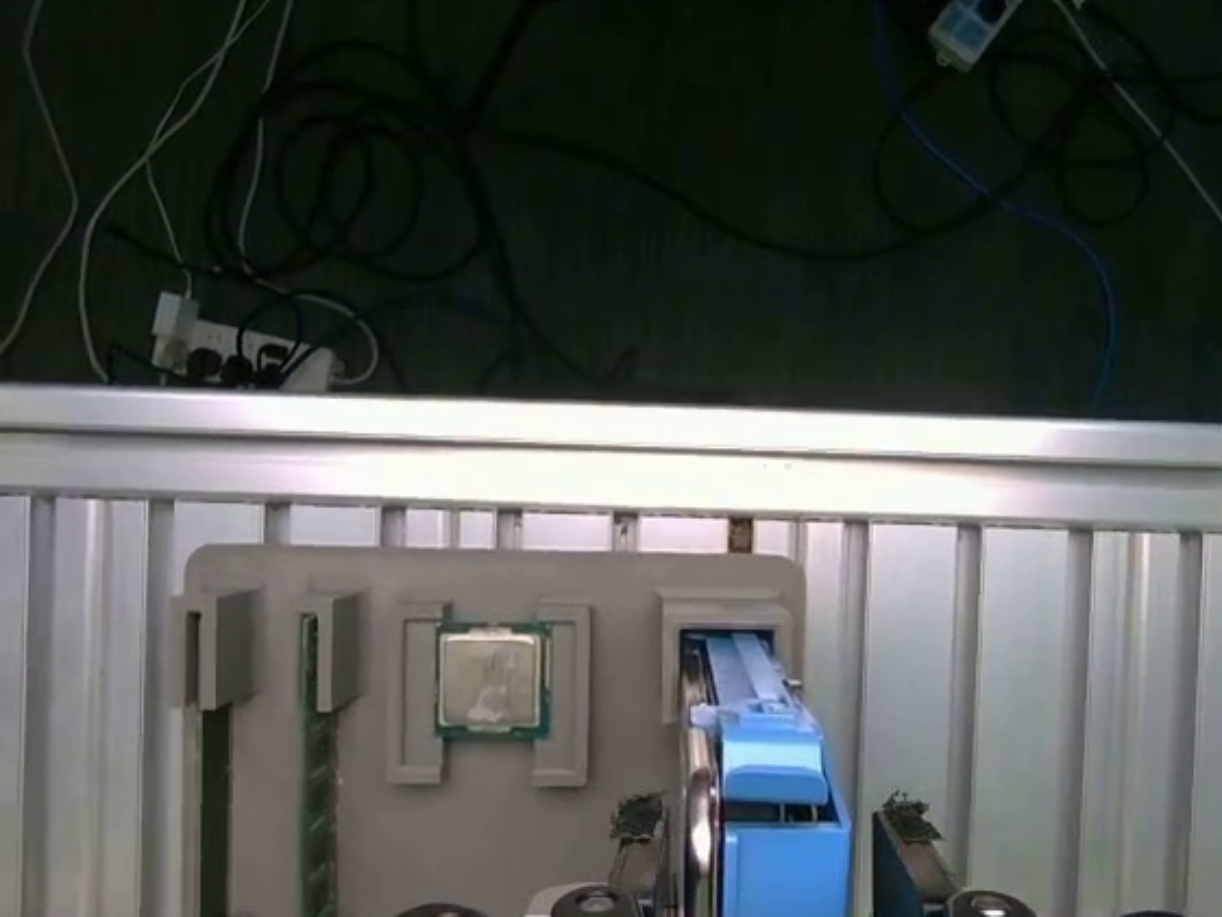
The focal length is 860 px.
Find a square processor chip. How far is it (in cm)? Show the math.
Position in the image: (491, 680)
Edge pixels: (488, 735), (495, 628)
Size in pixels = √((495 − 488)² + (735 − 628)²) = 107 px
True size ≈ 3.5 cm
Distance from the camera = focal length × true size / size in pixels = 860 × 3.5 / 107 = 28.1 cm
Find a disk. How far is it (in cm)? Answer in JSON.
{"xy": [763, 807], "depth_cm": 14.3}
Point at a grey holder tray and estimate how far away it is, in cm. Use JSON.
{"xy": [589, 839], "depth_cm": 29.0}
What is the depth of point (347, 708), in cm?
28.6
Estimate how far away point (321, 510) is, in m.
0.294
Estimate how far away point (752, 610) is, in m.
0.273
